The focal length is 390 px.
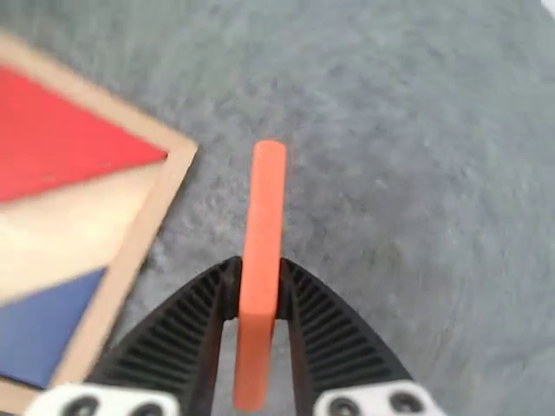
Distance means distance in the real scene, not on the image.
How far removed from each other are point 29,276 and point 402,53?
0.735 feet

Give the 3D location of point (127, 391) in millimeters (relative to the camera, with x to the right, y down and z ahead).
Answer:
(-27, 35, 74)

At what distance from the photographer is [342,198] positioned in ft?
0.699

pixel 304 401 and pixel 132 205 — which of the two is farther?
pixel 132 205

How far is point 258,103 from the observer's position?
20.4 cm

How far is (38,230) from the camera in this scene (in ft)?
0.549

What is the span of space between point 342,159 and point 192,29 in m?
0.102

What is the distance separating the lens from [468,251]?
23.4cm

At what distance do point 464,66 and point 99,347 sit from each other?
25.5 centimetres

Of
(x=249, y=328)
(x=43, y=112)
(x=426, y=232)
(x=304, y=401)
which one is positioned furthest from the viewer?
(x=426, y=232)

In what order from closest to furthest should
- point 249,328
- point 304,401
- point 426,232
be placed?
point 304,401, point 249,328, point 426,232

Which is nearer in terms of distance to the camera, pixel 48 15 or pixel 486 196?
pixel 48 15

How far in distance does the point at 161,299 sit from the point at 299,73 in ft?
0.442

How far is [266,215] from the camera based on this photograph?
0.124 m

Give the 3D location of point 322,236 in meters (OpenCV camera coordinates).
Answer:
(0.026, 0.017, 0.207)

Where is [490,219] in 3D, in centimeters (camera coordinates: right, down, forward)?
(13.2, 0.9, 24.1)

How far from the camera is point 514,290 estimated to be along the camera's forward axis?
0.242 metres

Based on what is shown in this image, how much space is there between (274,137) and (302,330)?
12.6 centimetres

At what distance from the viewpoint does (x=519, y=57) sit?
26.2 cm

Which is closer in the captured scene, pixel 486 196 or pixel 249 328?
pixel 249 328

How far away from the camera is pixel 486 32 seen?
0.255 m

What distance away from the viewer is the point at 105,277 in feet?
0.572
